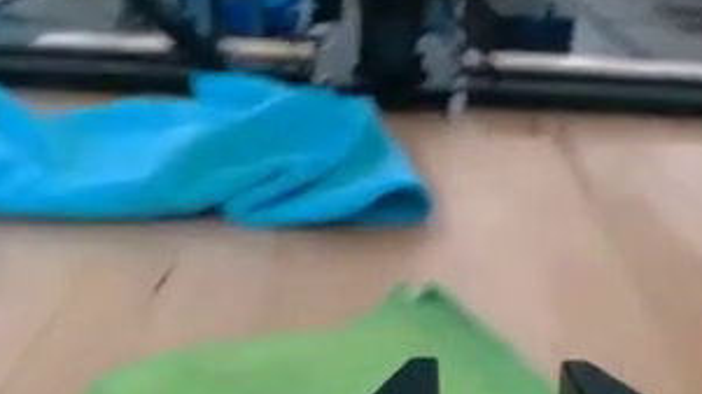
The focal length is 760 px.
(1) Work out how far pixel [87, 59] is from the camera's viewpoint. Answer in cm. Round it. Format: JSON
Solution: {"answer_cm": 65}
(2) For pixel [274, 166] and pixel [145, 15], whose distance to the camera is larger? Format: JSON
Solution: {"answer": "pixel [145, 15]"}
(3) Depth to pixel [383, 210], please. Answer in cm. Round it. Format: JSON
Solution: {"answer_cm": 44}
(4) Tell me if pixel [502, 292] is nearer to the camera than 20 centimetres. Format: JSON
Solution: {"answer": false}
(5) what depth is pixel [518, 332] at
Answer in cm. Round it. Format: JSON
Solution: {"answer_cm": 35}
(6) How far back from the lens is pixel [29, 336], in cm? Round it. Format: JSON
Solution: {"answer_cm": 35}
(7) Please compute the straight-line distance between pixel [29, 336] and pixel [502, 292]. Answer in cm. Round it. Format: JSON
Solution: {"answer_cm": 22}
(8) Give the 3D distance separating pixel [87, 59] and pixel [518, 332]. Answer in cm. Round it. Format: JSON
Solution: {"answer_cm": 45}
